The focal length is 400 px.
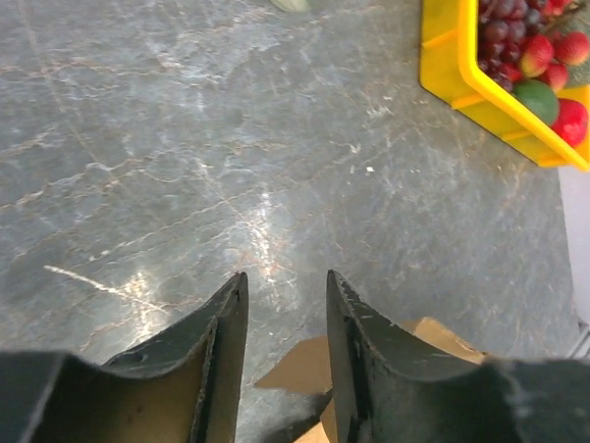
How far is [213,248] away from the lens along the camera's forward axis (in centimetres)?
24.9

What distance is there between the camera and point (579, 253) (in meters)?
0.695

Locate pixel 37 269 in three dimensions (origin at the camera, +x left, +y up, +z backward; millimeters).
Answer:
(124, -23, -188)

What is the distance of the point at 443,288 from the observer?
419mm

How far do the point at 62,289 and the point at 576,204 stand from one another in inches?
30.56

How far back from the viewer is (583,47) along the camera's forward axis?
479 mm

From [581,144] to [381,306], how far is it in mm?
459

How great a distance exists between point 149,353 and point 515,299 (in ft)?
1.851

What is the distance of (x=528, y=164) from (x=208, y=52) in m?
0.522

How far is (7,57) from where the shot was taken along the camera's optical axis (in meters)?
0.187

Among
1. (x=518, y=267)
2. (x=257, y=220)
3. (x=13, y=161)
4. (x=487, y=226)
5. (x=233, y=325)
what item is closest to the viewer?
(x=233, y=325)

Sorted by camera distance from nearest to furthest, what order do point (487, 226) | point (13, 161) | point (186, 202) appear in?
1. point (13, 161)
2. point (186, 202)
3. point (487, 226)

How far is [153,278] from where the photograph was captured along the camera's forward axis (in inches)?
8.82

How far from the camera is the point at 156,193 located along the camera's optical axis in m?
0.228

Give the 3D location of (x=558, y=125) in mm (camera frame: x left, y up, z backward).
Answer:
(-352, 128, -534)

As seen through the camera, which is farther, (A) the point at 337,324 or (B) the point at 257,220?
(B) the point at 257,220

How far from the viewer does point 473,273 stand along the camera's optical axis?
462 mm

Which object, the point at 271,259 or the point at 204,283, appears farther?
the point at 271,259

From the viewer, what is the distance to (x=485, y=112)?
1.476ft

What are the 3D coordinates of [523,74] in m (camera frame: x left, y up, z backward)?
(-0.273, 0.176, -0.479)

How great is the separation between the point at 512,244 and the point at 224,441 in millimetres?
539

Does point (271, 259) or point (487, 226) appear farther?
point (487, 226)
